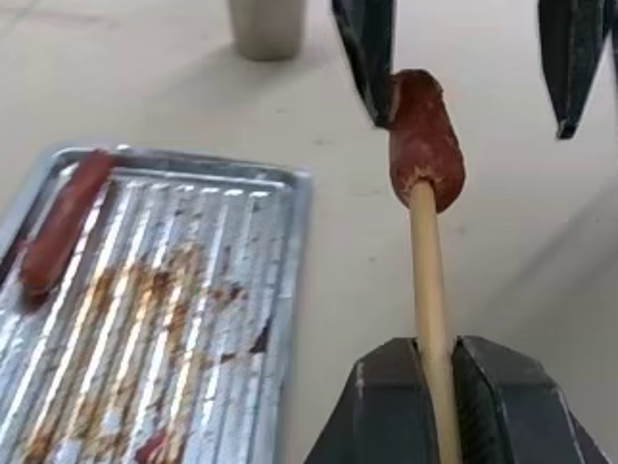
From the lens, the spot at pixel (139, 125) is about 433 millimeters away.
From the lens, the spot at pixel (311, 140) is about 422 millimeters away.
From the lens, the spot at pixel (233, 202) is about 375 millimeters away.
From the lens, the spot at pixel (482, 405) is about 76 millimeters away.
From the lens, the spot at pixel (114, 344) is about 308 millimeters away.
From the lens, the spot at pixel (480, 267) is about 345 millimeters away.
